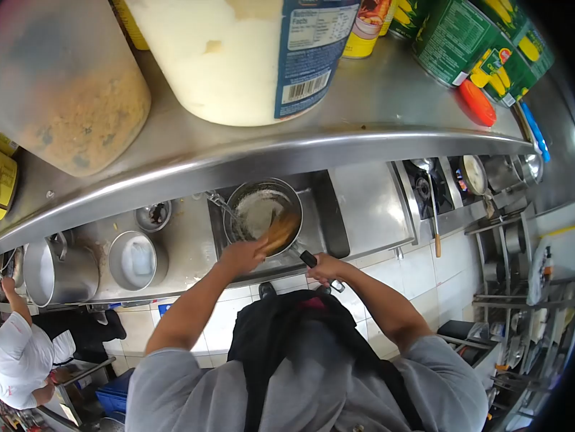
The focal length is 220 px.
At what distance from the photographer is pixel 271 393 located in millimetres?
201

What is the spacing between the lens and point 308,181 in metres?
0.987

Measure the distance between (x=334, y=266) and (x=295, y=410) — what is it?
1.367 feet

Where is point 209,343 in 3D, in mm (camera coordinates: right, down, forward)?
(-507, 875, 1265)

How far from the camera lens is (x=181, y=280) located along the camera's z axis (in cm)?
66.2

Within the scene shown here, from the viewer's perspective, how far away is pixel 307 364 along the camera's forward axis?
265 mm

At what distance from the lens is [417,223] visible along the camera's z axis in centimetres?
85.4

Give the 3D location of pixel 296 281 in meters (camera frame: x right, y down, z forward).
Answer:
(0.065, 0.429, 1.407)

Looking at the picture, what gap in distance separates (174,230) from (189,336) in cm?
42.2

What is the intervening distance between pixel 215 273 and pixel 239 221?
0.307 m

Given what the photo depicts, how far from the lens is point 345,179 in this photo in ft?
2.599

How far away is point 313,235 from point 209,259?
0.497m

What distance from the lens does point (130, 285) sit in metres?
0.571

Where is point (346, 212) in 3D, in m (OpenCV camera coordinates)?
(0.211, -0.013, 0.776)

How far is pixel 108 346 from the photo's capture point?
41.25 inches

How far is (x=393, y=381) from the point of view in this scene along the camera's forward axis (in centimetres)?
20.8

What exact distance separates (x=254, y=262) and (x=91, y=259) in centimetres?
66.9

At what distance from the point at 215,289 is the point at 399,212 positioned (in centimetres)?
70.9
